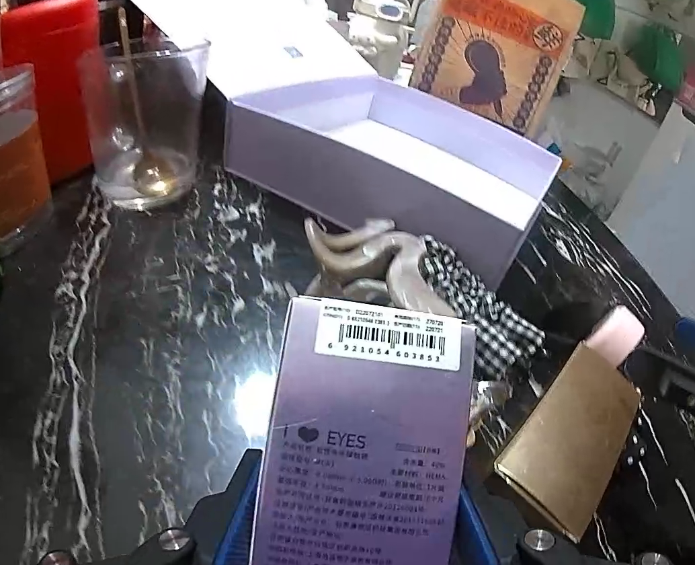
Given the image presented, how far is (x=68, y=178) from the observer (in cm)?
27.4

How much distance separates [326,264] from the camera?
18.1cm

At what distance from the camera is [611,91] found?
187.0cm

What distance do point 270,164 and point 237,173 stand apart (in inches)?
1.48

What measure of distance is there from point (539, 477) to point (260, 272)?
0.176 meters

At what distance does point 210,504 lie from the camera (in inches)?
3.26

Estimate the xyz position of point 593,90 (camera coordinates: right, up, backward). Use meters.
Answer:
(1.417, 1.203, -1.938)

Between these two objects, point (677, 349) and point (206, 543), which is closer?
point (206, 543)

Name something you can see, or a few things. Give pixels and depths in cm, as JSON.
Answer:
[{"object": "purple carton", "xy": [364, 470], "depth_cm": 9.0}]

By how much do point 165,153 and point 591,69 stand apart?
8.293 feet

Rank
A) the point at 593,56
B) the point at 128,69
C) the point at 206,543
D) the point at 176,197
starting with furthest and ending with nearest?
the point at 593,56, the point at 176,197, the point at 128,69, the point at 206,543

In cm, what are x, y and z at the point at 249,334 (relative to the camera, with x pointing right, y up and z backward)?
(-4.7, -2.5, -19.5)

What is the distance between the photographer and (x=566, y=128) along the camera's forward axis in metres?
2.016

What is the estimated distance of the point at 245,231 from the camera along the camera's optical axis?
0.258 metres

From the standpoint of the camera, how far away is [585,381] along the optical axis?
0.534 ft

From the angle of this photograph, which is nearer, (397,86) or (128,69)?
(128,69)

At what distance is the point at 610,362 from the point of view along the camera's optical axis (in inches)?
7.36

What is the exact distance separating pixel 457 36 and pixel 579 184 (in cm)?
178.7
